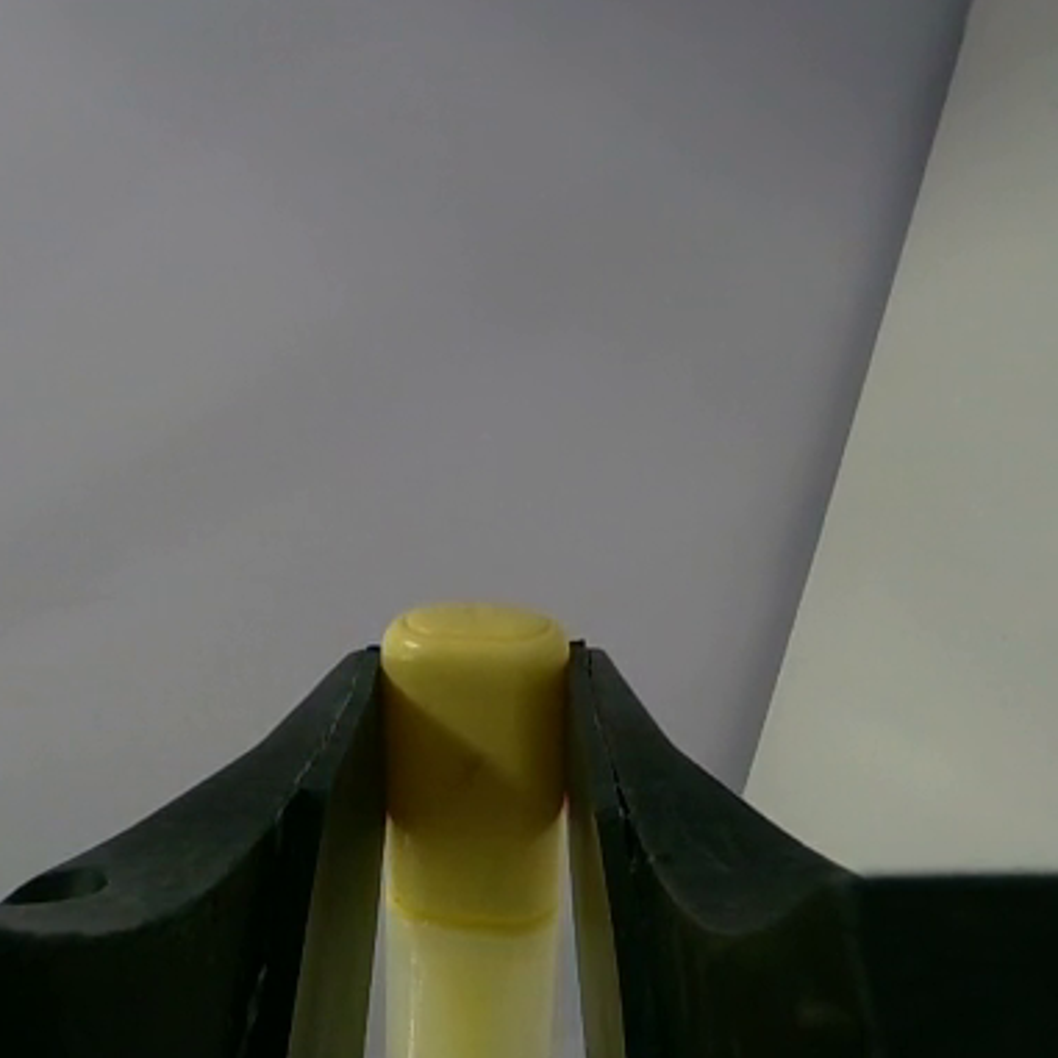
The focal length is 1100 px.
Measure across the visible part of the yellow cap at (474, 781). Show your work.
True span ~ 4.2 cm
Opposite edges: (474, 606), (474, 926)
Apparent span = 926 - 606 = 320 px
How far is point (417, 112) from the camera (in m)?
0.62
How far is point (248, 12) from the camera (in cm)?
60.5
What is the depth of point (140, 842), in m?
0.09
